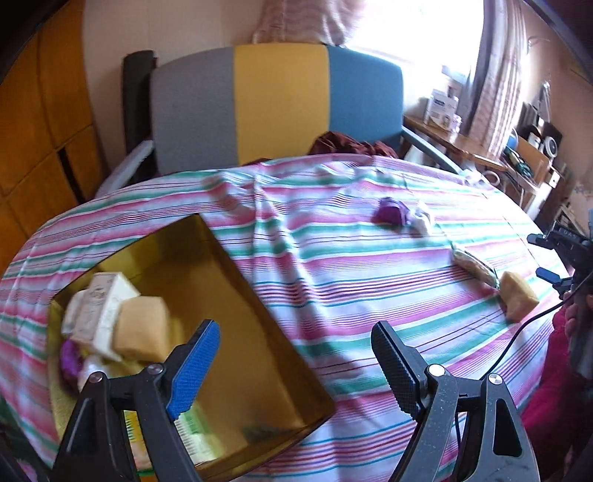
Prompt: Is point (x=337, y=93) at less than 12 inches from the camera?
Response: No

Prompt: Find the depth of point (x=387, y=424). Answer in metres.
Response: 0.157 metres

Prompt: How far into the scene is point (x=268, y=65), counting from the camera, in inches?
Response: 25.1 inches

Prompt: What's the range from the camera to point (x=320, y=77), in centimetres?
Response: 68.8 centimetres

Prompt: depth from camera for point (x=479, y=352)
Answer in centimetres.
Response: 20.0 centimetres

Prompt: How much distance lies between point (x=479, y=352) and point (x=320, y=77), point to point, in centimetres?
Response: 98.0 centimetres

